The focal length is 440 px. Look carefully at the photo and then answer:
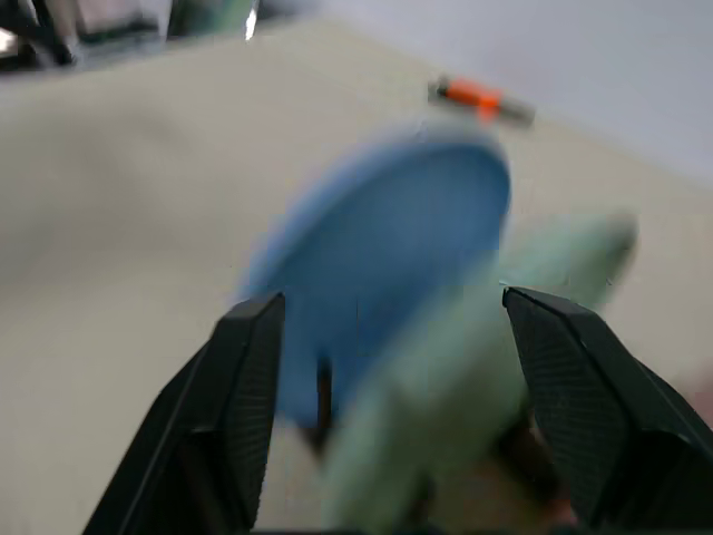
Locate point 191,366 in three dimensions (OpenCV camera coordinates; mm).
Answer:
(-25, 16, 70)

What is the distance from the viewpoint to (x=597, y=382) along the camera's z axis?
0.223 feet

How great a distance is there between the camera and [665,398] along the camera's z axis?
6.5cm

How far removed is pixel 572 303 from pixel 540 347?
0.011m

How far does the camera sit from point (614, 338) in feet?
0.244

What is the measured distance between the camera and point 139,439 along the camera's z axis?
6.3 centimetres

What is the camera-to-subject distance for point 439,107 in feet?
1.996

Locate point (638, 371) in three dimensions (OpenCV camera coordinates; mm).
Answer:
(45, 16, 68)

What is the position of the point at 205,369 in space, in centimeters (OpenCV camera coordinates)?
(-2.3, 1.6, 6.9)

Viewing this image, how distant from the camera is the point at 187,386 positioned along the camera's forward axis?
0.067 metres

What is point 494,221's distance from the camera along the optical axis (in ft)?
0.827

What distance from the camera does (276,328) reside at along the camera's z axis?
92 mm

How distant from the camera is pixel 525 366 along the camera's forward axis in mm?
98
